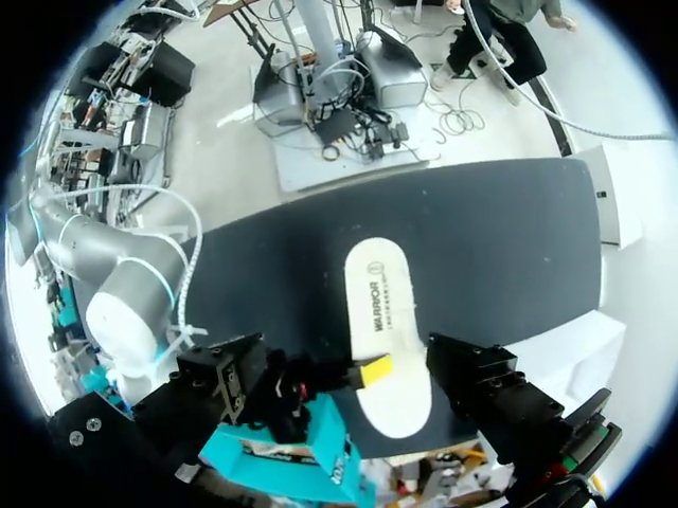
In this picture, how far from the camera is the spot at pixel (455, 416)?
39.2 centimetres

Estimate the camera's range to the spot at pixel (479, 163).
32.5 centimetres

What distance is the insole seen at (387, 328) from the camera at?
21.8 centimetres

